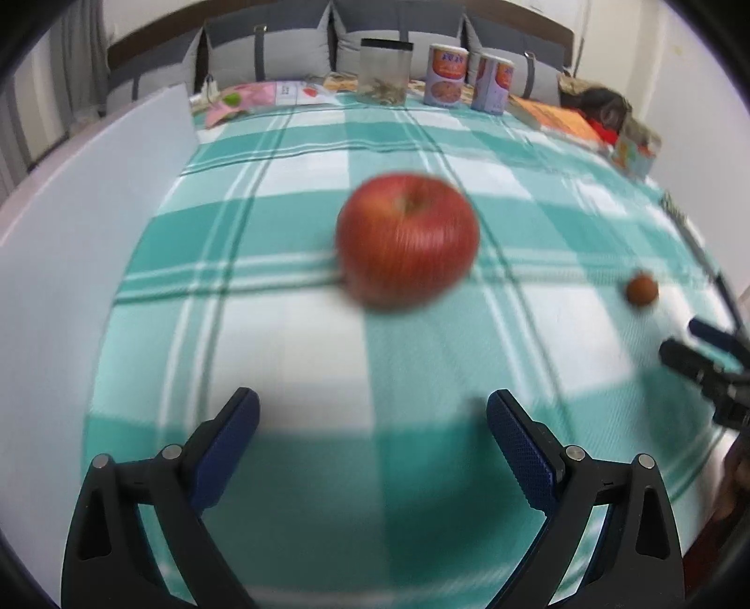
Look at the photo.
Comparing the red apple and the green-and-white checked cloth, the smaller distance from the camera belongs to the red apple.
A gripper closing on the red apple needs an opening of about 6.4 cm.
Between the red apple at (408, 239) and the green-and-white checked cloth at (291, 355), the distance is 7.4 cm.
